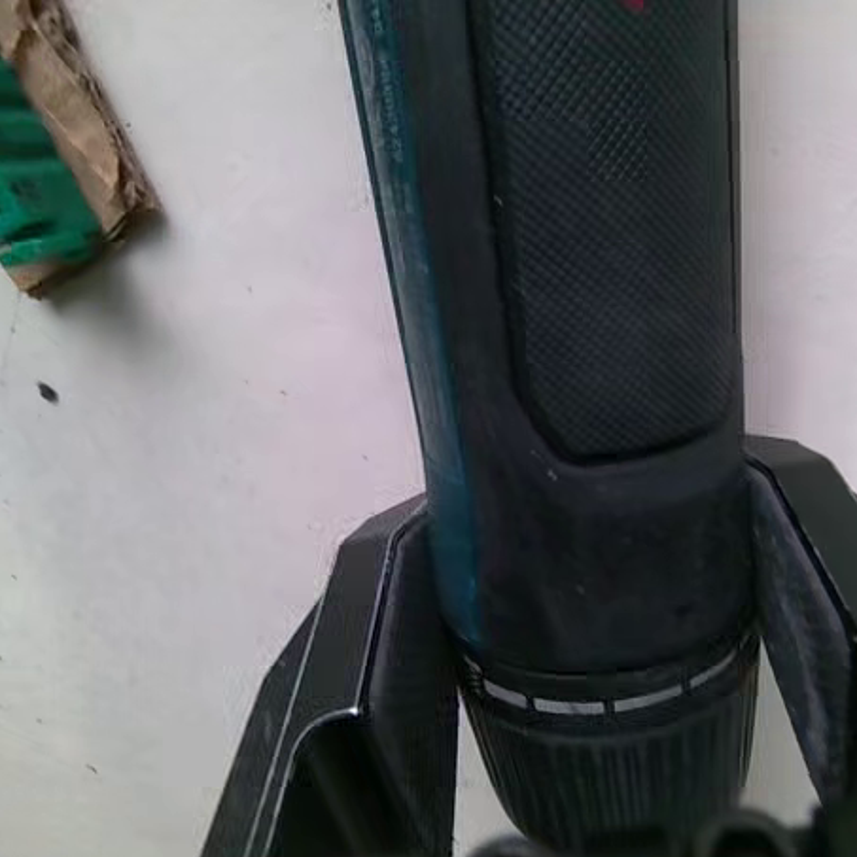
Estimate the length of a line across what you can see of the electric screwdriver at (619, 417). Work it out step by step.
Actual size ≈ 3.3 cm
Edges: (419, 425), (740, 413)
Size in the image = √((740 - 419)² + (425 - 413)²) = 321 px
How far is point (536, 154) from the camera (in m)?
0.063
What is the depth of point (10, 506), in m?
0.125
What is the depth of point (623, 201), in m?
0.065
